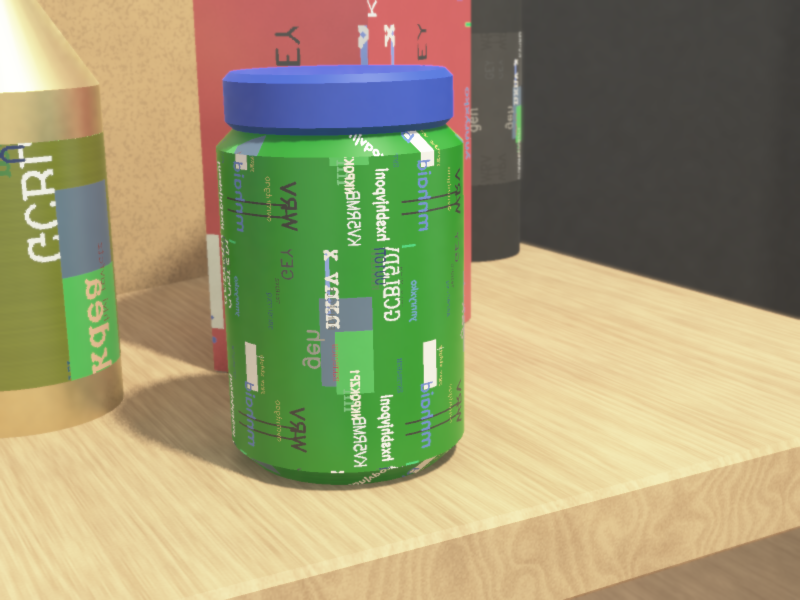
- Estimate the distance between the camera and the spot at pixel (x=717, y=345). [cm] Just the number.
= 43.5
- depth from camera for the jar seen at (x=343, y=269)
[cm] Just the number.
= 29.1
- Could you check if the spot at pixel (x=154, y=240) is closer to the camera than 68 cm?
= Yes.
- The spot at pixel (x=632, y=135) and the spot at pixel (x=511, y=184): which one is nearer to the camera?
= spot at pixel (x=511, y=184)
- how far away is the spot at pixel (x=206, y=164) from the camera in this shot
[cm] Just the number.
= 39.4
- does the spot at pixel (x=108, y=94) sit closer to the lens than the spot at pixel (x=717, y=190) does
= Yes.
